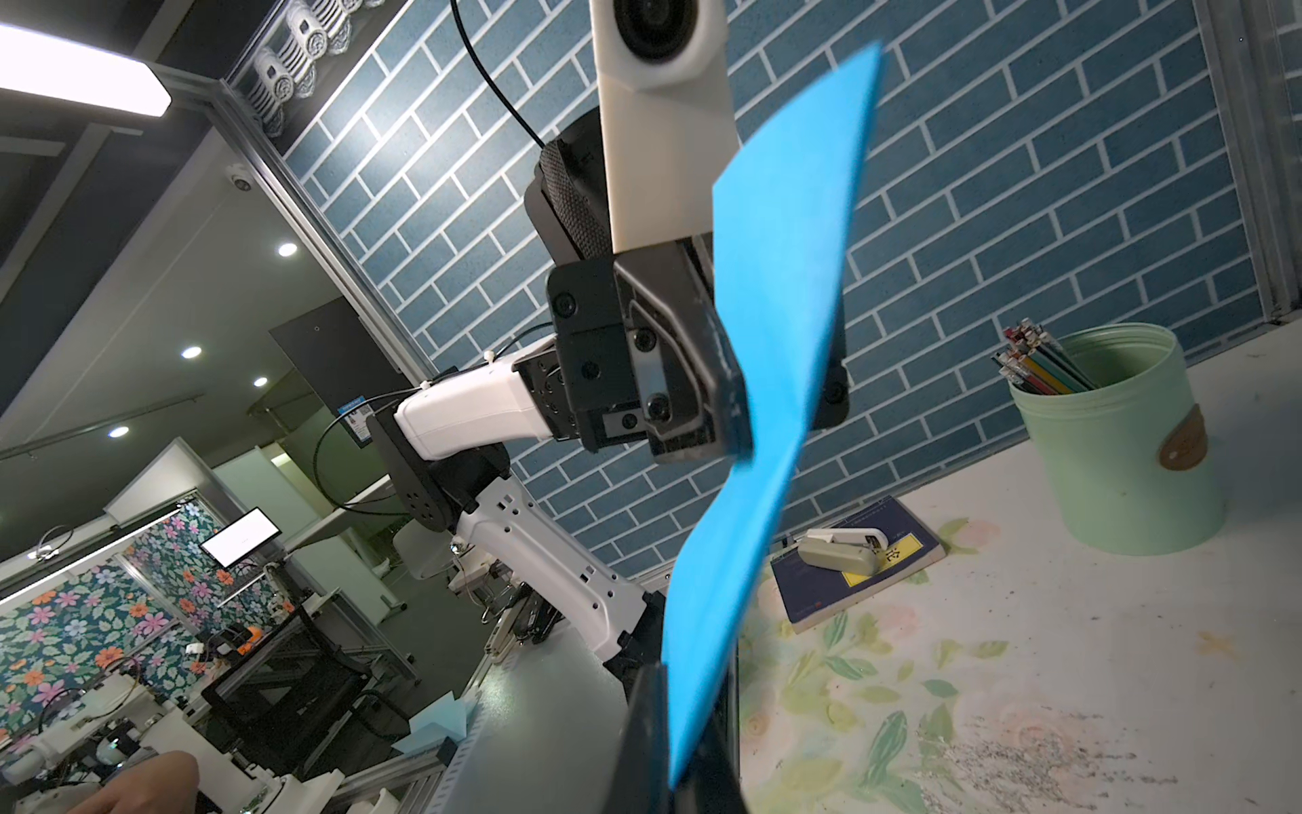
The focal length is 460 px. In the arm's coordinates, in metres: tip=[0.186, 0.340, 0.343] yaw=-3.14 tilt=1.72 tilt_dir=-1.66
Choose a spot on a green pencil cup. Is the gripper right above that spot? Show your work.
Green pencil cup: at (1119, 439)
Spot straight below the gripper: below the image
Offset right in the image ≈ 0.286 m
Offset up in the image ≈ 0.263 m
Image right, in the arm's axes = (cos(yaw), sin(yaw)) = (cos(-3.14), sin(-3.14)) = (-1.000, -0.002)
Image up, in the arm's axes = (-sin(yaw), cos(yaw)) = (0.002, -1.000)
Move = offset right × image right + offset up × image up = 0.286 × (-1.000, -0.002) + 0.263 × (0.002, -1.000) = (-0.285, -0.264) m
Target = tip + move = (0.186, 0.340) + (-0.285, -0.264) = (-0.099, 0.076) m
Length of the move = √((-0.285)² + (-0.264)²) = 0.388 m
Lined up (within 0.02 m)? 0.388 ≥ 0.02, so no
